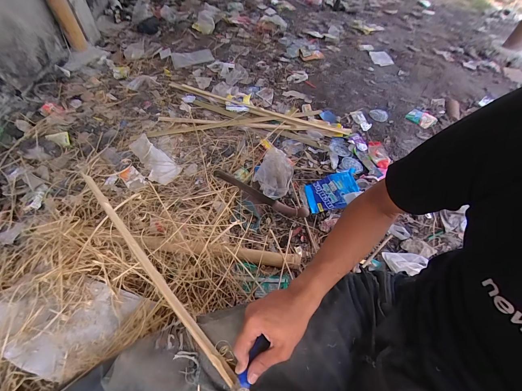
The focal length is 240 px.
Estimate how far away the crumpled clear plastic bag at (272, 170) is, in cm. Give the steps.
Edge pixels: (285, 154), (264, 195)
Actual size ≈ 18.5 cm
Apparent size = √((285 - 264)² + (195 - 154)²) = 46 px
Distance from the camera = focal length · actual size / apparent size = 240 · 18.5 / 46 = 96.5 cm
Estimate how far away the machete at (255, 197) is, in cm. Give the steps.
Edge pixels: (214, 176), (307, 217)
Actual size ≈ 37.9 cm
Apparent size = √((307 - 214)² + (217 - 176)²) = 102 px
Distance from the camera = focal length · actual size / apparent size = 240 · 37.9 / 102 = 89.2 cm
